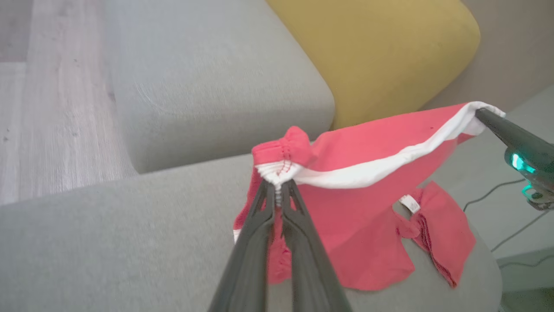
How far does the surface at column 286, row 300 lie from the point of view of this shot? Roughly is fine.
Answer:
25 centimetres
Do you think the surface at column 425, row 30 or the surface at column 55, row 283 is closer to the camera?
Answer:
the surface at column 55, row 283
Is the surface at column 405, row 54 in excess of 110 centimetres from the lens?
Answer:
nope
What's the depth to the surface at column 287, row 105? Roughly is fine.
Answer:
54 centimetres
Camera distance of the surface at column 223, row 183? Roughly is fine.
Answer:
33 centimetres
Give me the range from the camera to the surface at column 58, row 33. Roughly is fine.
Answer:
79 centimetres
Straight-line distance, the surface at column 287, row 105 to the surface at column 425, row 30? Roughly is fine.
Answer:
38 centimetres
